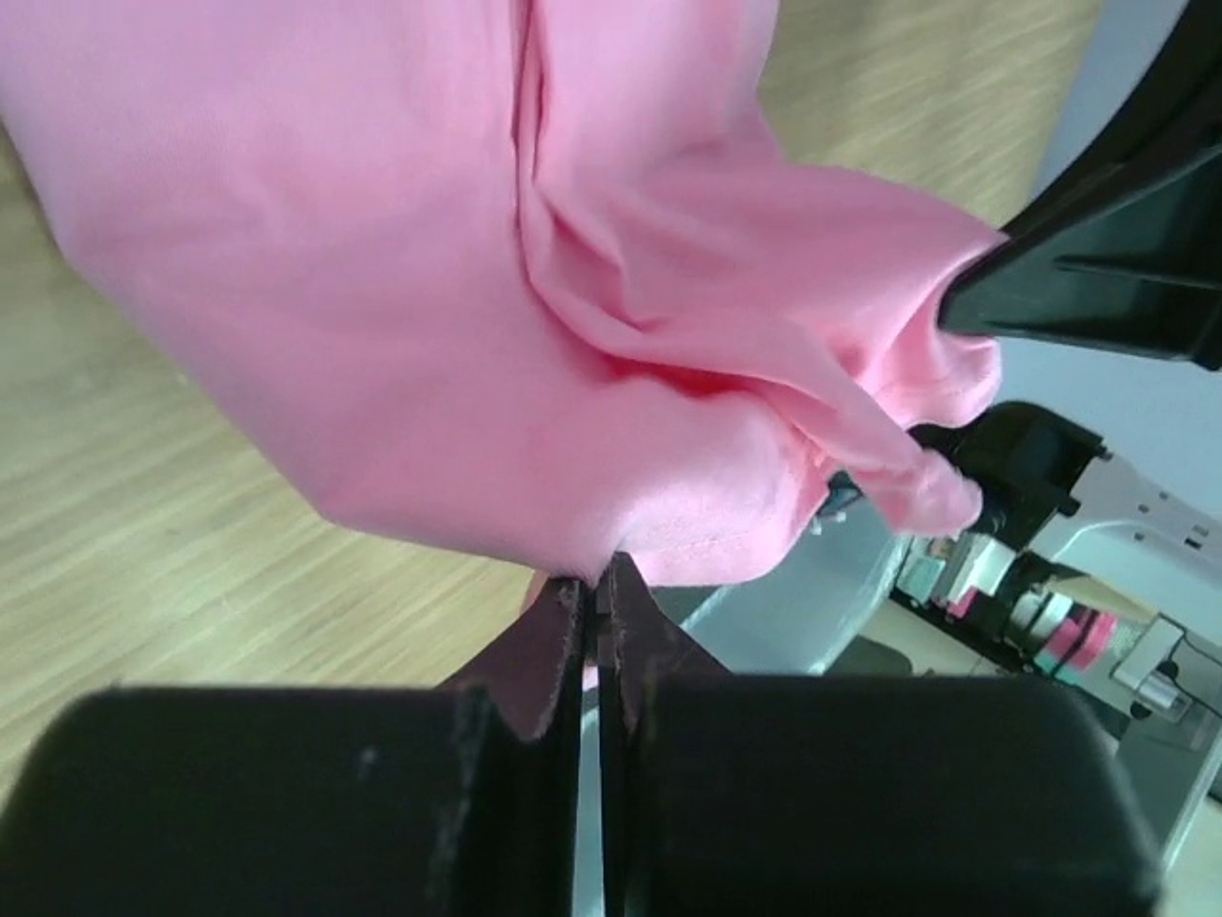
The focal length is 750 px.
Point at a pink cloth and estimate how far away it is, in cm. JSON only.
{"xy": [493, 258], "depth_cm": 21.3}
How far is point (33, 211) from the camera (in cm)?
13.7
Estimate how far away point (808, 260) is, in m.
0.22
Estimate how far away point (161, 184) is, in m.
0.15
